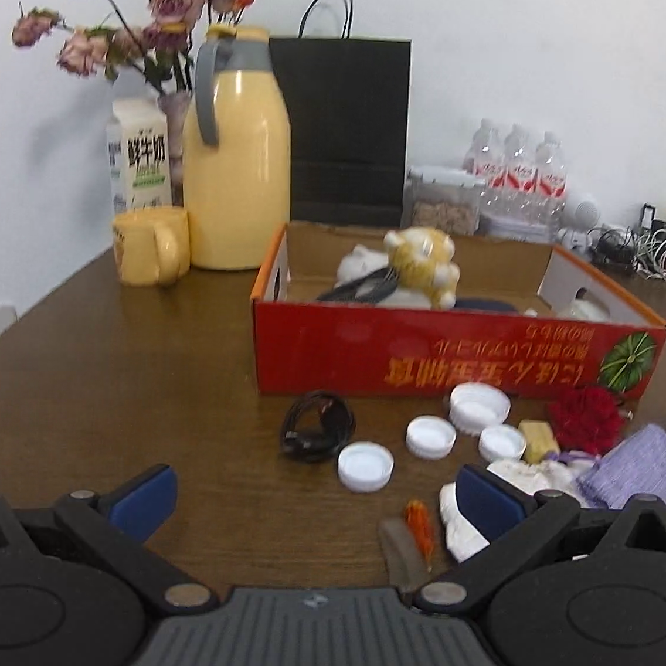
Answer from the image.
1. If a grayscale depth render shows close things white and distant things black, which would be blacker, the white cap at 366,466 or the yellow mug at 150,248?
the yellow mug
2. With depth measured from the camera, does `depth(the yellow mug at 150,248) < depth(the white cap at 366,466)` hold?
no
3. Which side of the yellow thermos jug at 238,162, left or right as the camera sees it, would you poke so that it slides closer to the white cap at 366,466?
left
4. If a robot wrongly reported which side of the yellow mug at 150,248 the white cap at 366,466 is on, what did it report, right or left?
left
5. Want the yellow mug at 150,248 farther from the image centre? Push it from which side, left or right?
right
